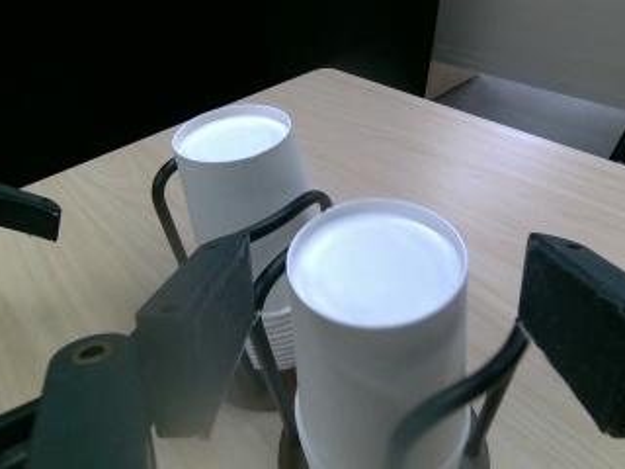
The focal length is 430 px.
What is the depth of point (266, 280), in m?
0.15
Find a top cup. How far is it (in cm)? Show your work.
Position in the image: (377, 284)
Opposite edges: (293, 334), (465, 334)
Size in the image = 465 - 293 = 172 px
Actual size ≈ 5.4 cm
Depth = focal length × actual size / size in the image = 430 × 5.4 / 172 = 13.5 cm
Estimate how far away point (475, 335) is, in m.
0.28
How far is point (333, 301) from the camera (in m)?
0.12
